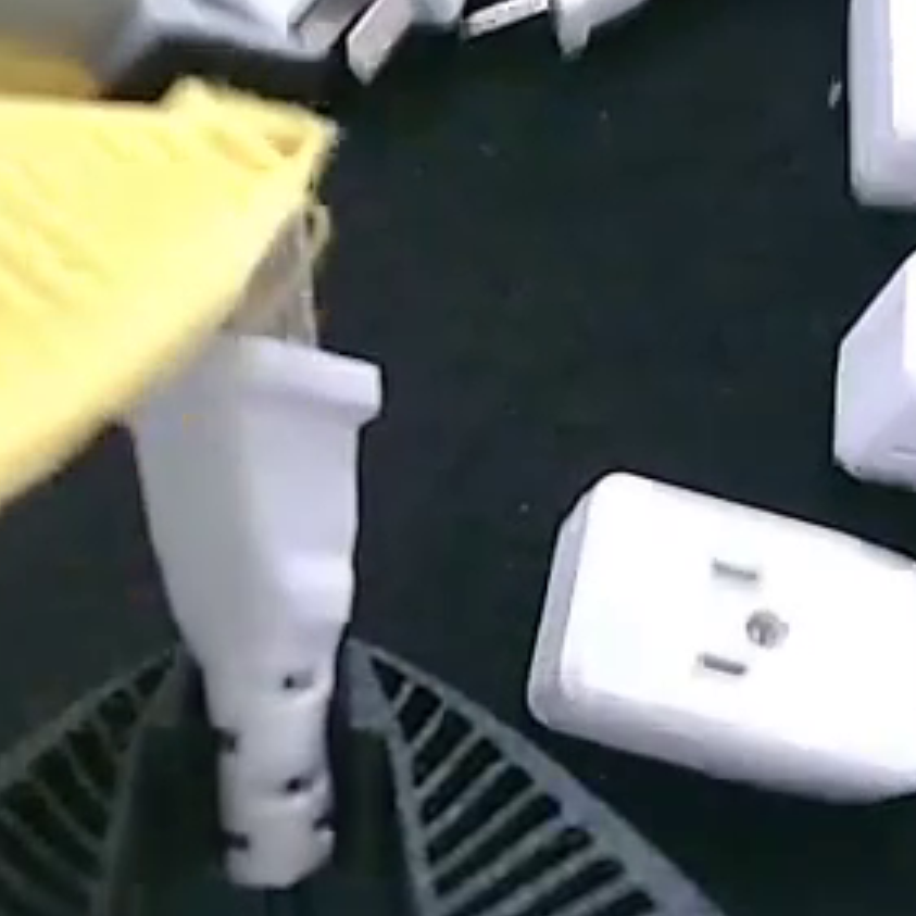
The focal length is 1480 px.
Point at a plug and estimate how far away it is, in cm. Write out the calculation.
Pixel: (728, 640)
Endpoints: (735, 777), (804, 523)
Size in pixels = sqrt((804 - 735)^2 + (777 - 523)^2) = 263 px
Real size ≈ 3.3 cm
Distance = focal length * real size / size in pixels = 1480 * 3.3 / 263 = 18.6 cm
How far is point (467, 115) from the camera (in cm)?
21.9
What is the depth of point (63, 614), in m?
0.194
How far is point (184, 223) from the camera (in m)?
0.078
